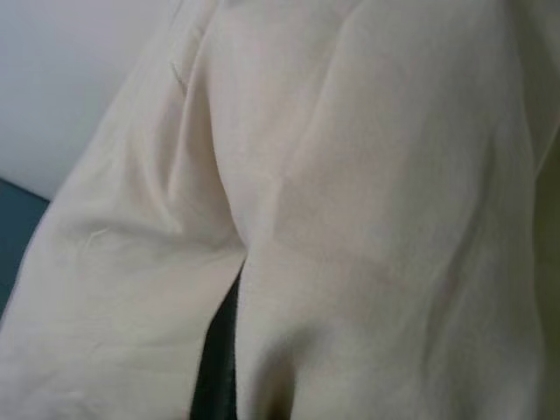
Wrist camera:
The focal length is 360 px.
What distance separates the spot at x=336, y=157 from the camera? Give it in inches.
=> 2.5 in
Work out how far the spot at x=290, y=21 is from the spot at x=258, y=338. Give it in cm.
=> 6.6 cm
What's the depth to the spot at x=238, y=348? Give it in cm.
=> 6.6 cm
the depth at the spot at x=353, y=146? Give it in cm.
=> 6.3 cm
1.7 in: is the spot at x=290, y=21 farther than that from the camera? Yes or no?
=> Yes
